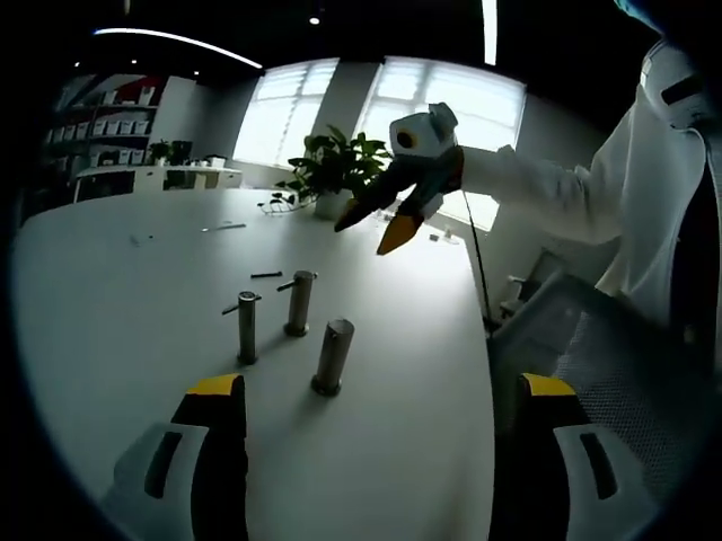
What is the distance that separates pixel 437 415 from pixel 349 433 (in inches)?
3.27

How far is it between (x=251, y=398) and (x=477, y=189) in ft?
1.161

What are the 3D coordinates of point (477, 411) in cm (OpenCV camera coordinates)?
(10.1, 13.5, 19.3)

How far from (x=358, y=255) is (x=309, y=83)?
3534 millimetres

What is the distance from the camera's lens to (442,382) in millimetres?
226

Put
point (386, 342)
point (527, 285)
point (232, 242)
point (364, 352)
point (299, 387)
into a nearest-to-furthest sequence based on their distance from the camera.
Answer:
point (299, 387) < point (364, 352) < point (386, 342) < point (232, 242) < point (527, 285)

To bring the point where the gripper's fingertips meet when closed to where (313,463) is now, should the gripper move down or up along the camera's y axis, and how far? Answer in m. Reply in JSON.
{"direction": "down", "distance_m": 0.062}

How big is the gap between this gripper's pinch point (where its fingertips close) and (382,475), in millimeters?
75

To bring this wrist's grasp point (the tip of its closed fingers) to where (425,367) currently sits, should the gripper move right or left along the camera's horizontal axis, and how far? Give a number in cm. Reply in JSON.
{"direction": "right", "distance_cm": 5.1}

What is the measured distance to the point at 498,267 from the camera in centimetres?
224.2

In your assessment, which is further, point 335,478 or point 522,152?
point 522,152

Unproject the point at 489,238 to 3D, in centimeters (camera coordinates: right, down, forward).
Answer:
(115.4, -37.6, 222.1)

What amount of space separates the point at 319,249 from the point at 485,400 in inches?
16.74

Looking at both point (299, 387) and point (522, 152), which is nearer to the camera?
point (299, 387)

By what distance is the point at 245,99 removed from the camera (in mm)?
2926

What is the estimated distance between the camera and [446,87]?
1.981 meters

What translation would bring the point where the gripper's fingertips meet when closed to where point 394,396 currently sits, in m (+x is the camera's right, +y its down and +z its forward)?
(0.013, 0.049, 0.078)

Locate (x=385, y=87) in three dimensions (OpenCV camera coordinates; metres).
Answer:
(0.114, -2.257, 2.211)

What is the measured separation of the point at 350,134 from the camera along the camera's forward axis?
2455 millimetres

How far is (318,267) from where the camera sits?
413 mm

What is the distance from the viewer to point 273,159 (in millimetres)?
3038

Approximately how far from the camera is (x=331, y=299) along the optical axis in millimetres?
326

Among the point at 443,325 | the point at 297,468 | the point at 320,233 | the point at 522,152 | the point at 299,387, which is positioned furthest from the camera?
the point at 522,152

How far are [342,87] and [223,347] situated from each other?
129.41 inches

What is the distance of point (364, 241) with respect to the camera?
0.705 metres

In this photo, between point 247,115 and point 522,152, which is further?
point 247,115

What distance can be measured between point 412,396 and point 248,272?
0.277m
